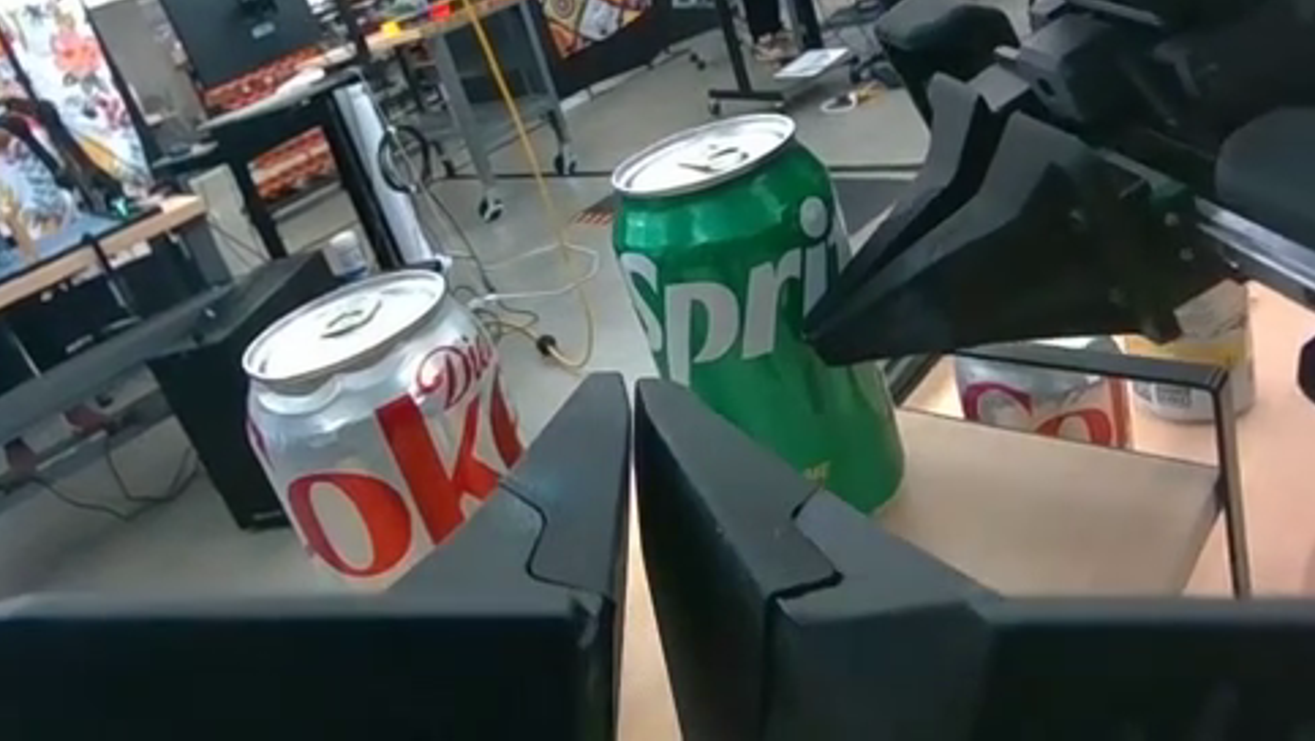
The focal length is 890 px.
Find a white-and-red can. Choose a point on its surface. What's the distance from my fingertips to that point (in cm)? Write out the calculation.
Where the fingertips would meet: pixel (631, 413), depth: about 11.0 cm
White-and-red can: pixel (382, 418), depth: about 20.0 cm
Ahead = object depth - fingertip depth = 20.0 - 11.0 = 9.0 cm
Right of the fingertips: about -4.8 cm
Down from the fingertips: about 1.7 cm
Total distance = sqrt(ahead^2 + right^2 + down^2) = sqrt(9.0^2 + (-4.8)^2 + 1.7^2) = 10.3 cm
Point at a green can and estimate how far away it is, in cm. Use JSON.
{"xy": [733, 246], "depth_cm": 23.1}
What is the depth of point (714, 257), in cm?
23.2
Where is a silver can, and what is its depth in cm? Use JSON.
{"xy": [1046, 401], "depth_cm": 36.0}
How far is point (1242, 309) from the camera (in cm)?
44.2
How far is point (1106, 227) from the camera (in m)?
0.188
